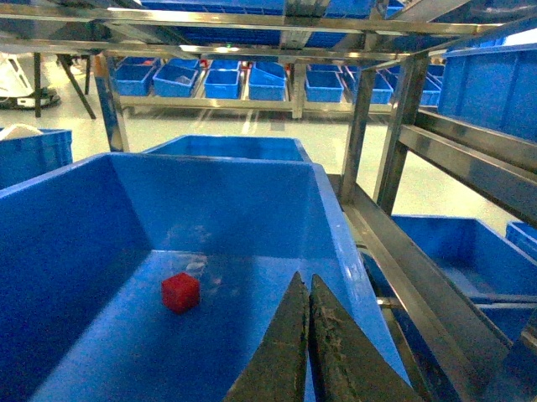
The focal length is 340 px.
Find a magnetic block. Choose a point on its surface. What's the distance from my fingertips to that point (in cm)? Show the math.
Where the fingertips would meet: pixel (305, 283), depth ≈ 10.1 cm
Magnetic block: pixel (181, 293), depth ≈ 42.1 cm
Ahead = object depth - fingertip depth = 42.1 - 10.1 = 32.0 cm
Right of the fingertips ≈ -12.7 cm
Down from the fingertips ≈ 8.5 cm
Distance = √(ahead² + right² + down²) = √(32.0² + (-12.7)² + 8.5²) = 35.5 cm
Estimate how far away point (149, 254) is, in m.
0.568
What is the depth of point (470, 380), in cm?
37.1
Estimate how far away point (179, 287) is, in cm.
42.5
